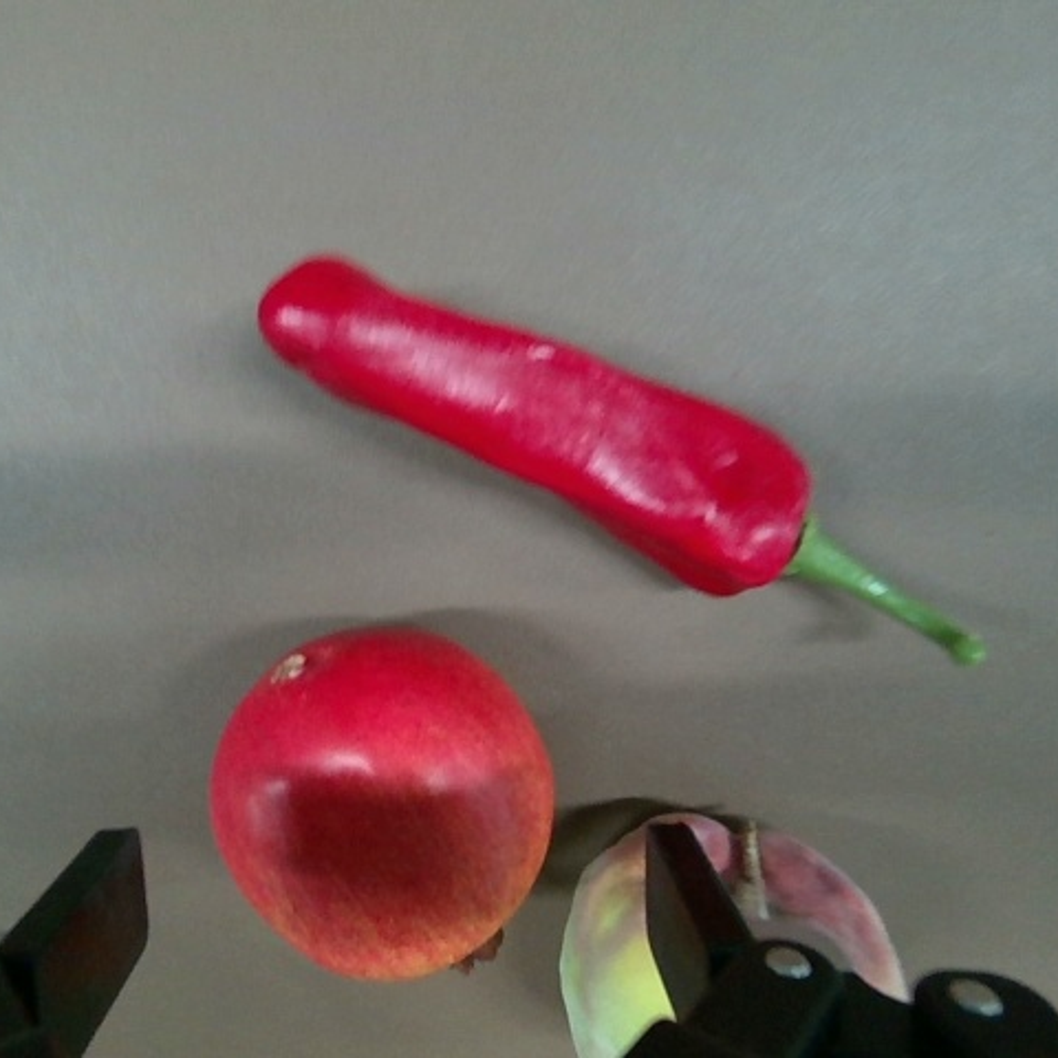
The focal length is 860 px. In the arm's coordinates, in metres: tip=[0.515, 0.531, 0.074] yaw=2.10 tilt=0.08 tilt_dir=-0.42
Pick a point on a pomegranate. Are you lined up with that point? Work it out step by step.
Pomegranate: pixel (380, 796)
Where the gripper would land: (398, 837)
Gap right in the picture ≈ -0.004 m
Gap up in the picture ≈ 0.008 m
Picture right, in the arm's axes = (cos(yaw), sin(yaw)) = (cos(2.10), sin(2.10)) = (-0.505, 0.863)
Picture up, in the arm's axes = (-sin(yaw), cos(yaw)) = (-0.863, -0.505)
Move = gap right × picture right + gap up × picture up = -0.004 × (-0.505, 0.863) + 0.008 × (-0.863, -0.505) = (-0.005, -0.007) m
New position = tip + move = (0.515, 0.531) + (-0.005, -0.007) = (0.510, 0.524) m
Length of the move = √((-0.005)² + (-0.007)²) = 0.009 m
Lined up (within 0.02 m)? 0.009 < 0.02, so yes
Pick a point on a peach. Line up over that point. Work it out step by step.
Peach: pixel (611, 970)
Where the gripper would land: (398, 837)
Gap right in the picture ≈ 0.044 m
Gap up in the picture ≈ -0.041 m
Picture right, in the arm's axes = (cos(yaw), sin(yaw)) = (cos(2.10), sin(2.10)) = (-0.505, 0.863)
Picture up, in the arm's axes = (-sin(yaw), cos(yaw)) = (-0.863, -0.505)
Move = gap right × picture right + gap up × picture up = 0.044 × (-0.505, 0.863) + (-0.041) × (-0.863, -0.505) = (0.013, 0.059) m
New position = tip + move = (0.515, 0.531) + (0.013, 0.059) = (0.528, 0.590) m
Length of the move = √(0.013² + 0.059²) = 0.060 m
Lined up before moving (within 0.02 m)? 0.060 ≥ 0.02, so no
